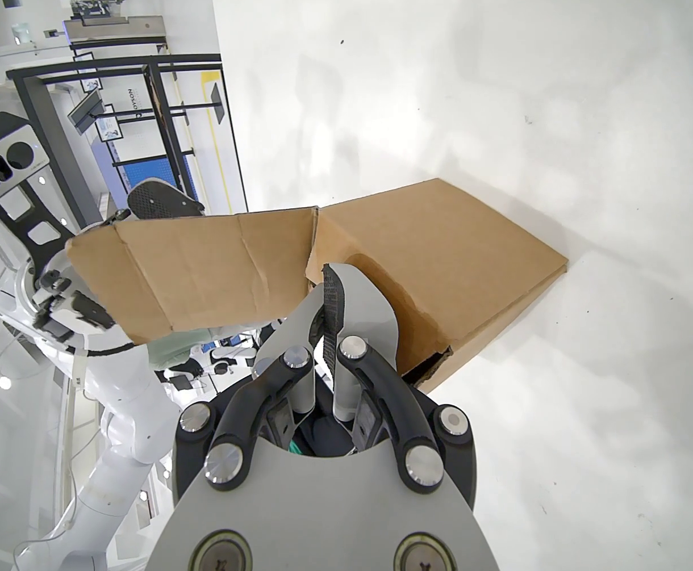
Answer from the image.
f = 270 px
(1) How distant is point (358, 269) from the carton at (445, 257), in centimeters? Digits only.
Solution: 3.3
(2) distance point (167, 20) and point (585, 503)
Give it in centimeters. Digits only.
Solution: 394.5
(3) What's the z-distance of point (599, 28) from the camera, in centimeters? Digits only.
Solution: 7.4
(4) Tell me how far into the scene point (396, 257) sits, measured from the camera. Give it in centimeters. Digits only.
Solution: 9.9
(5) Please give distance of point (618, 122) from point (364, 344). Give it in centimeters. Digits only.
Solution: 11.2
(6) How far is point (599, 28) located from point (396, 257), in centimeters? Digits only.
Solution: 10.1
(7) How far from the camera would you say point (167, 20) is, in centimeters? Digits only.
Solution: 228.0
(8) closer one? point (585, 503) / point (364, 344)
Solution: point (364, 344)
